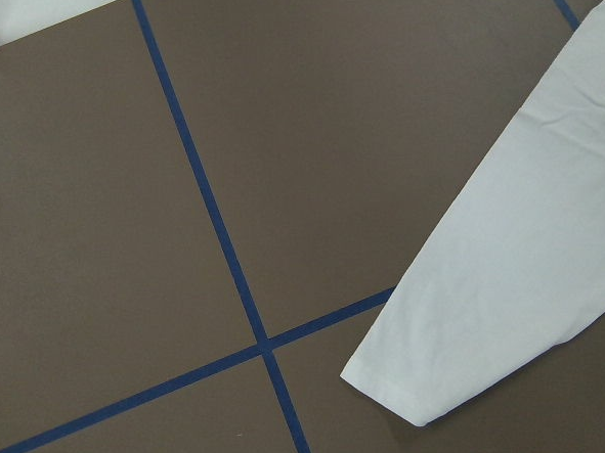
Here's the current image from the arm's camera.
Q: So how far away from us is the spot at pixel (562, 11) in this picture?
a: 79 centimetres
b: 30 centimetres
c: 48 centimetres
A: c: 48 centimetres
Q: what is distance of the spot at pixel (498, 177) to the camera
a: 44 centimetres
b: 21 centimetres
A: a: 44 centimetres
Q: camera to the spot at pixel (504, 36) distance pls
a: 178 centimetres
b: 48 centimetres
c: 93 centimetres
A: b: 48 centimetres
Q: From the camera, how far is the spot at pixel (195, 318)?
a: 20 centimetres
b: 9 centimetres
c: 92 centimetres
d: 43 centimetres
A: d: 43 centimetres
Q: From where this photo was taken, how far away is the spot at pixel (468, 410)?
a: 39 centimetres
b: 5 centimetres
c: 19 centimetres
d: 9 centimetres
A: a: 39 centimetres
